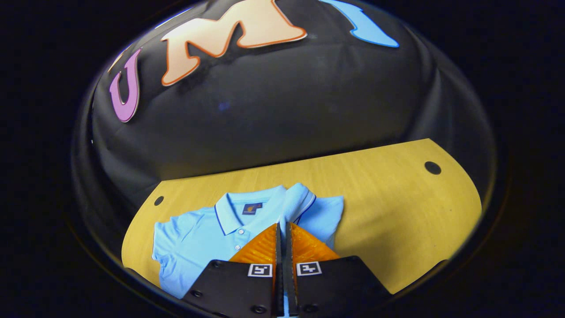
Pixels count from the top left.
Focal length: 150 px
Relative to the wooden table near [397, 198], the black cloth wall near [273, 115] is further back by 9.5 cm.
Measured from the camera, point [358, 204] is 21.2 cm away.
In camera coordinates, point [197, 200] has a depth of 31.3 cm.
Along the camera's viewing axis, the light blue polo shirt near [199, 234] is 21.4 cm out.
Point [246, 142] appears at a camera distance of 32.7 cm.
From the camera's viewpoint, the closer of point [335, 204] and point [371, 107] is point [335, 204].
